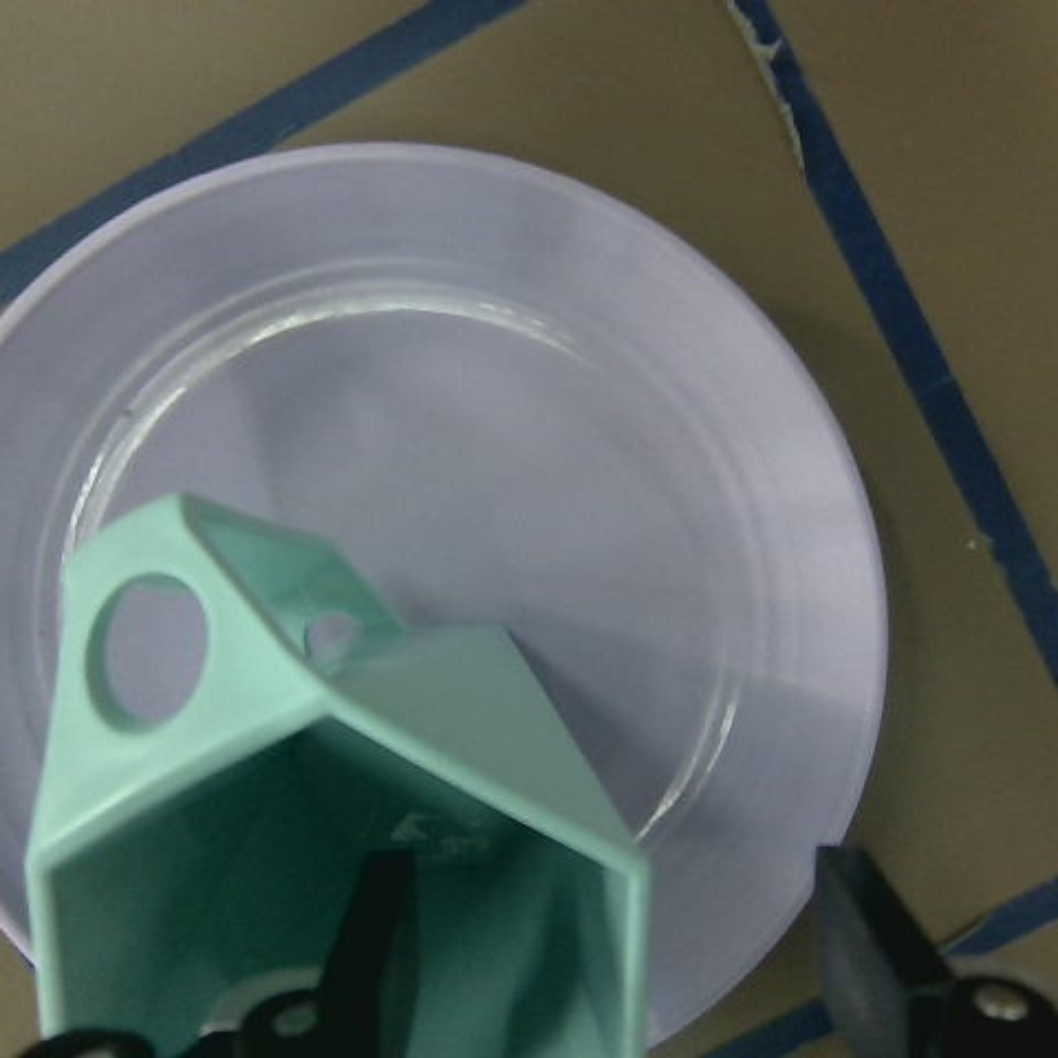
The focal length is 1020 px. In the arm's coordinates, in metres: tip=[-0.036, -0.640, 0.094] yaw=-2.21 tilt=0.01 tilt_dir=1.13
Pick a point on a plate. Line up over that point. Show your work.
Plate: at (437, 358)
Where the gripper would land: (613, 898)
Offset right in the picture ≈ -0.035 m
Offset up in the picture ≈ 0.090 m
Picture right, in the arm's axes = (cos(yaw), sin(yaw)) = (cos(-2.21), sin(-2.21)) = (-0.597, -0.803)
Picture up, in the arm's axes = (-sin(yaw), cos(yaw)) = (0.803, -0.597)
Move = offset right × picture right + offset up × picture up = -0.035 × (-0.597, -0.803) + 0.090 × (0.803, -0.597) = (0.093, -0.026) m
Target = tip + move = (-0.036, -0.640) + (0.093, -0.026) = (0.057, -0.666) m
Distance to move = √(0.093² + (-0.026)²) = 0.097 m
Already lined up (within 0.02 m)? 0.097 ≥ 0.02, so no
